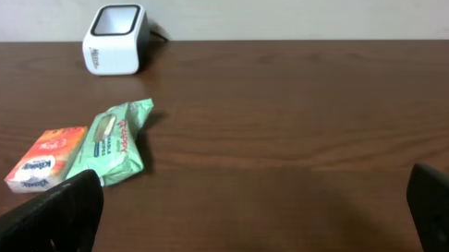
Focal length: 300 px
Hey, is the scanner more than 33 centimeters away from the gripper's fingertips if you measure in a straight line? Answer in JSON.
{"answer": true}
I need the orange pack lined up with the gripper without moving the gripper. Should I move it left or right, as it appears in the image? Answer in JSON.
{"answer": "right"}
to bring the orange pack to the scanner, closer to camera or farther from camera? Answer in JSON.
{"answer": "farther"}
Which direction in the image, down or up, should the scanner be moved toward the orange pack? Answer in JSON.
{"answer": "down"}
